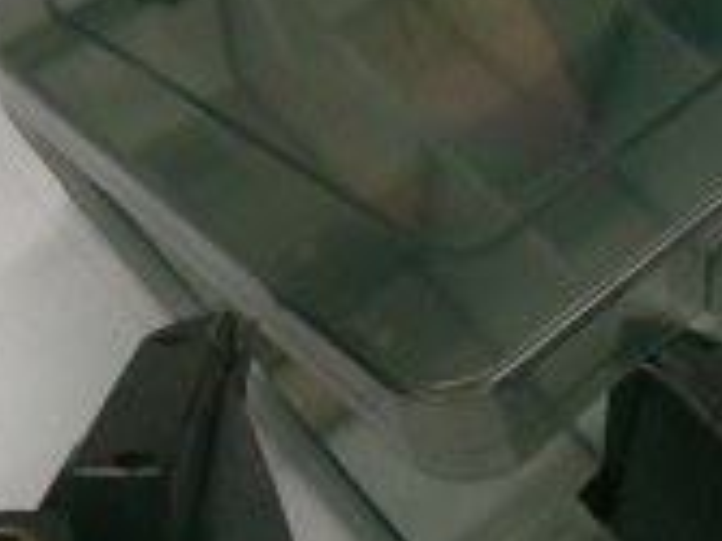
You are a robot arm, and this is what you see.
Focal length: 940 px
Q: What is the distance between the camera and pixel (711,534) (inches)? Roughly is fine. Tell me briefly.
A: I'd estimate 3 inches.
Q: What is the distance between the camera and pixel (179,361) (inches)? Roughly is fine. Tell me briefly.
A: I'd estimate 4 inches.
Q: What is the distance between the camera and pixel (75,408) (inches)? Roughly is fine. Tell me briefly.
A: I'd estimate 7 inches.
